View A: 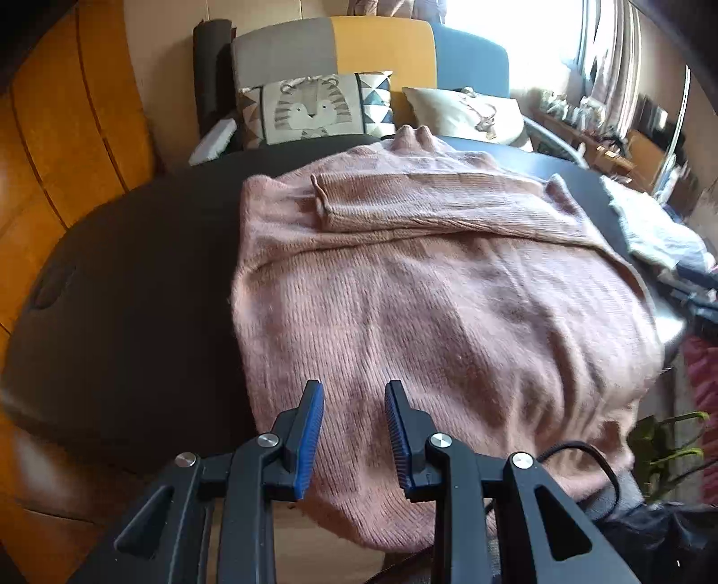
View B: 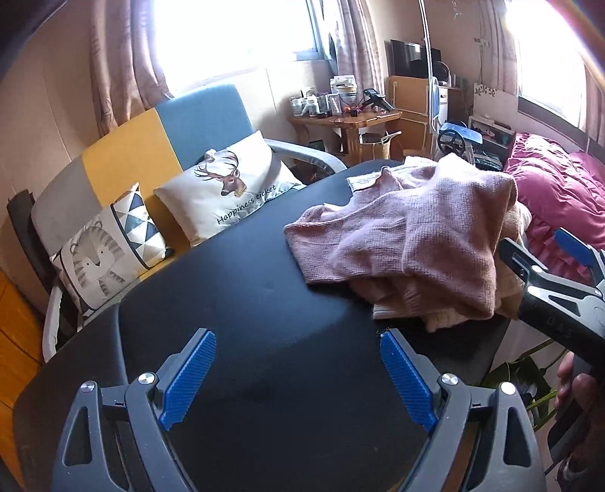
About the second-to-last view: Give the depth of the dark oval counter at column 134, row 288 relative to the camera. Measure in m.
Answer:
0.267
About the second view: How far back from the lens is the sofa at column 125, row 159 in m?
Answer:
0.659
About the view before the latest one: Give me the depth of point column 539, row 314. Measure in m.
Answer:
0.202
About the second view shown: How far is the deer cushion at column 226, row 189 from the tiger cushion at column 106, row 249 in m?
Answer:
0.518
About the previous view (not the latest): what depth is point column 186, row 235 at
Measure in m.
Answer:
0.315
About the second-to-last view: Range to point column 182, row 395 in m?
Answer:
0.193
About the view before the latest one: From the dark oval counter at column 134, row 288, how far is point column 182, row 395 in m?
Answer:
0.184
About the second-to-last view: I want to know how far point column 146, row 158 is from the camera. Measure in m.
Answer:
0.861
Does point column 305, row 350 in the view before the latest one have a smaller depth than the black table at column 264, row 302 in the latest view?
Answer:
Yes
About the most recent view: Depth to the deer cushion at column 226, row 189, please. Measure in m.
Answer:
0.819
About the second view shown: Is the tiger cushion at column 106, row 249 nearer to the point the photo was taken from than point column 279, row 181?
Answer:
Yes
